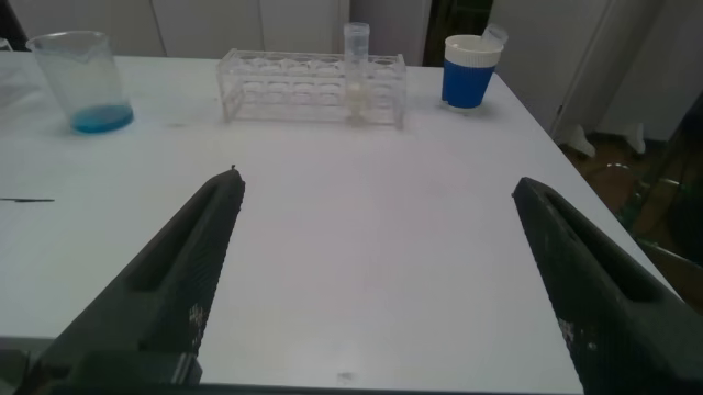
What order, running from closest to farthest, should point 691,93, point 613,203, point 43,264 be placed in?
1. point 43,264
2. point 613,203
3. point 691,93

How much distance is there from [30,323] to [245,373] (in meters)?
0.162

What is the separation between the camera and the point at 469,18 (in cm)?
237.2

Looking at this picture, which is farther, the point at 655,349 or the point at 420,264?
the point at 420,264

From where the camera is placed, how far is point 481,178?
0.399m

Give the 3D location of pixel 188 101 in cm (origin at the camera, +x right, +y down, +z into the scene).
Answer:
(-23.7, -14.8, 52.5)

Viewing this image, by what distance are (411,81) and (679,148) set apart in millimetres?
839

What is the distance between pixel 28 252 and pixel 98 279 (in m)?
0.077

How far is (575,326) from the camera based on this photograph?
8.5 centimetres

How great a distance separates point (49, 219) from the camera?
33.0cm

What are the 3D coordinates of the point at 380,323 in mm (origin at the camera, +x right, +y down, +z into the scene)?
(23, 90, 262)

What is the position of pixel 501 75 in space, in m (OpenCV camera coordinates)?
(0.661, -0.547, 1.537)

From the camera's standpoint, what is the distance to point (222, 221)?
10.3cm

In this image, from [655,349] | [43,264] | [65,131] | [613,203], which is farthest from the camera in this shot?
[613,203]

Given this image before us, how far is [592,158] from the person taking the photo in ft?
5.557

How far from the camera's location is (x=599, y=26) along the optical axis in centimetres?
131.9

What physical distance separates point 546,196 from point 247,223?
0.278 meters

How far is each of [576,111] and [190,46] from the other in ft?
5.451

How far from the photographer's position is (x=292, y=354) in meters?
0.243

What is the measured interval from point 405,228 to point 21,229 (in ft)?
1.149

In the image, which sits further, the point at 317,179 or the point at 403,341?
the point at 317,179

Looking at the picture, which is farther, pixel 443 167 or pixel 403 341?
pixel 443 167

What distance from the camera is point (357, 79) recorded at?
1.506 ft
